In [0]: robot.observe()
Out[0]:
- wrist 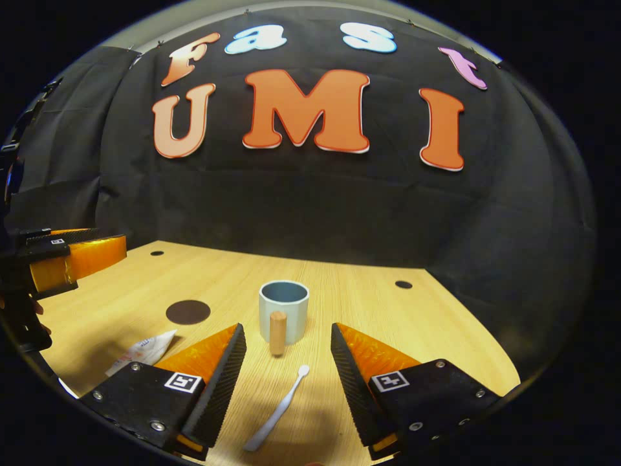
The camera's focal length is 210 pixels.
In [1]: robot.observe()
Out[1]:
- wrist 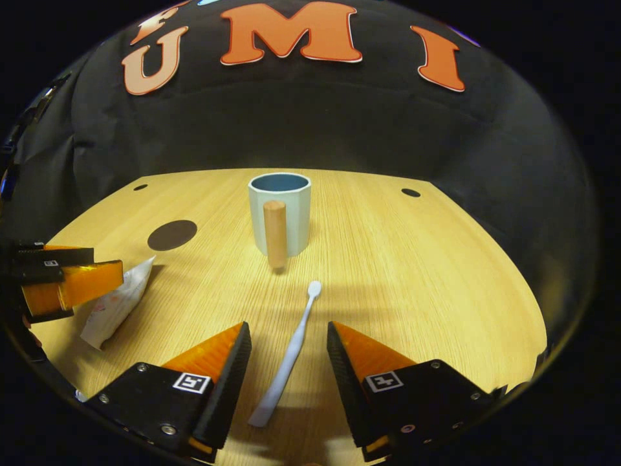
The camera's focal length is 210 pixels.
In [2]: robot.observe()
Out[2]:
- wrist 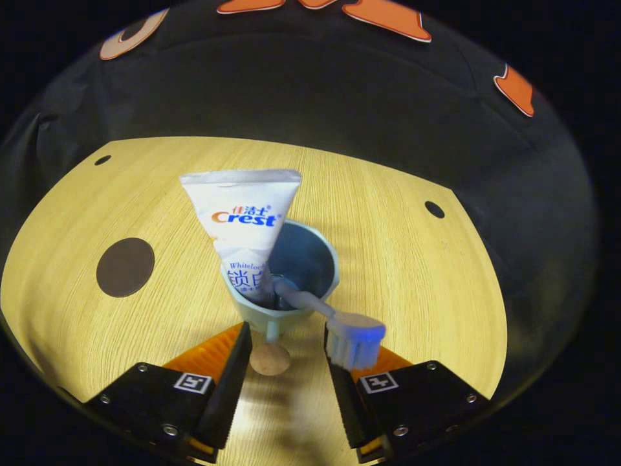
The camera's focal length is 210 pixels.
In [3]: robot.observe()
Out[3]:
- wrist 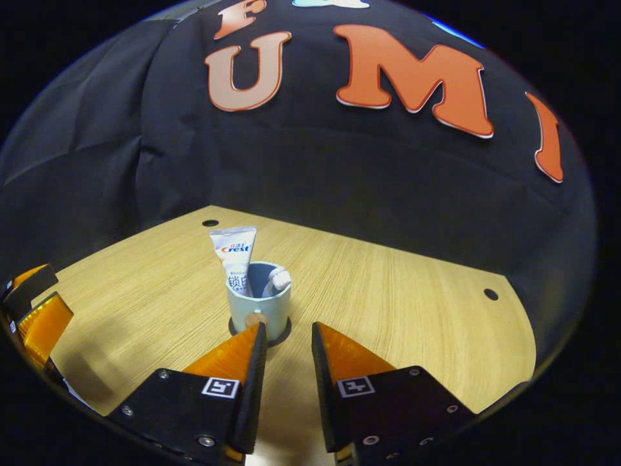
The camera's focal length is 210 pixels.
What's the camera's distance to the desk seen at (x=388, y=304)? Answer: approx. 354 mm
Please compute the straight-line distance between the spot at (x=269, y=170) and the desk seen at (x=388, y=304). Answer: approx. 424 mm
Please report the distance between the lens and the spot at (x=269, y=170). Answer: approx. 476 mm
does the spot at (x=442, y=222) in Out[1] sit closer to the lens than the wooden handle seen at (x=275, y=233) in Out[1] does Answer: no
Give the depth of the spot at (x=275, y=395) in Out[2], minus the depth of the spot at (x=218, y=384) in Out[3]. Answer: 72 mm
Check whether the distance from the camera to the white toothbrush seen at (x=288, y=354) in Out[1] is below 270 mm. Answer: yes
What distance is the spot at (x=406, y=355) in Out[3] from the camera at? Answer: approx. 235 mm
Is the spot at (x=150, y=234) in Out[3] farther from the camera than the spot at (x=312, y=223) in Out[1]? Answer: yes
